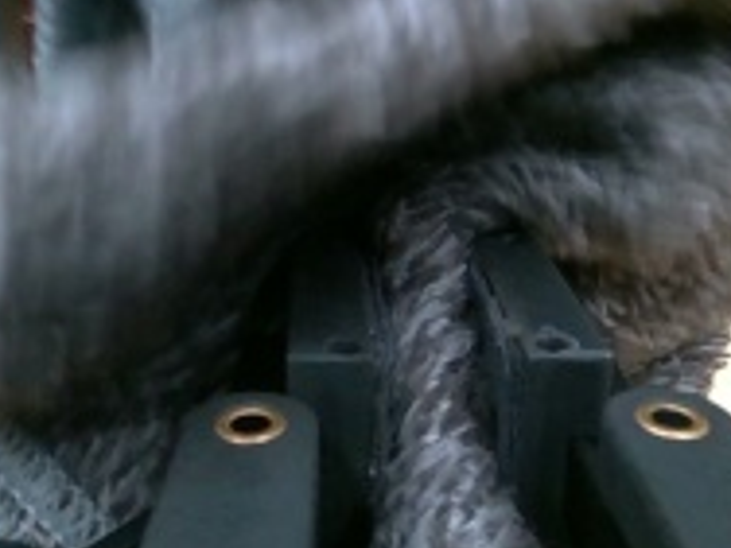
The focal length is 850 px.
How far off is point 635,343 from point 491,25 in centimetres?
4.6

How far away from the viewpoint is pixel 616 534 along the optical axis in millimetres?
68

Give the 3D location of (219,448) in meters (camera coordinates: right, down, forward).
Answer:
(-0.011, 0.014, 0.067)

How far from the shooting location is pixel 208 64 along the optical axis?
7.2 cm

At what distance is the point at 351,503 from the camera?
0.252ft

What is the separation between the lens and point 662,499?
63mm

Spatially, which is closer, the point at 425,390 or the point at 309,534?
the point at 309,534

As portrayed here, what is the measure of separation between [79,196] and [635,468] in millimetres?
50

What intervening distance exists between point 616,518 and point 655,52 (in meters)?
0.051

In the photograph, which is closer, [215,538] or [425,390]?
[215,538]

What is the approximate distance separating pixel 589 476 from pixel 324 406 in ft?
0.076

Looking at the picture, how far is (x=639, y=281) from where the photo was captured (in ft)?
0.335

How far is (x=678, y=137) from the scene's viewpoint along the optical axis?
0.093m

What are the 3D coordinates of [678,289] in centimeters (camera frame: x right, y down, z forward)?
(3.8, 0.2, 10.4)

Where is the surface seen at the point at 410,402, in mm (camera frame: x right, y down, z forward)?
(4, 13, 85)

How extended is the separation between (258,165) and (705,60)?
0.051 metres

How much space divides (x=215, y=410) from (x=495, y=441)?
2.8 centimetres

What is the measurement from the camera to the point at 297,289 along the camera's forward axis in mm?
85

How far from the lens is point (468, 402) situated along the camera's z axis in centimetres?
8.6

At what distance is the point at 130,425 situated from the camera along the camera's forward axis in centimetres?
8.8
